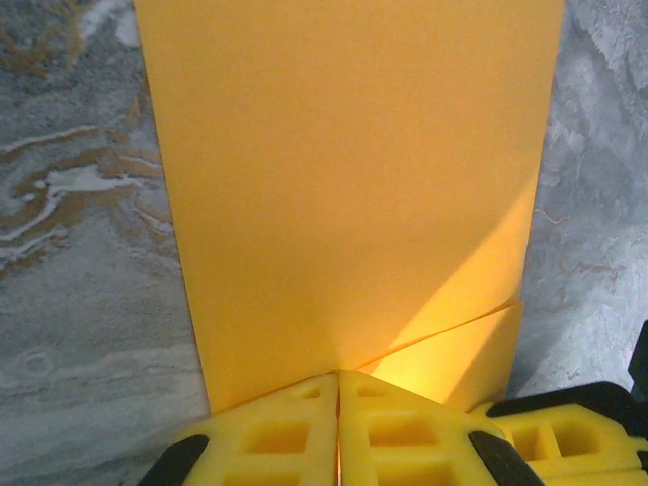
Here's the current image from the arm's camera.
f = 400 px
Query: Distance from camera to pixel (413, 326) minus distance to pixel (155, 341): what is it? Give it in cm. A rough figure will do. Use a full sentence.
Result: Pixel (413, 326) is farther from the camera than pixel (155, 341) by 4 cm.
Query: What's the range from the camera to the paper near (349, 192)? Give it in cm. A rough figure will do. Use a full sentence.
Result: The paper near (349, 192) is at a depth of 8 cm.
Query: what is distance of pixel (348, 426) to the camera
Give it in cm. A rough figure will do. Use a full sentence.
Result: The photo places pixel (348, 426) at a depth of 7 cm.
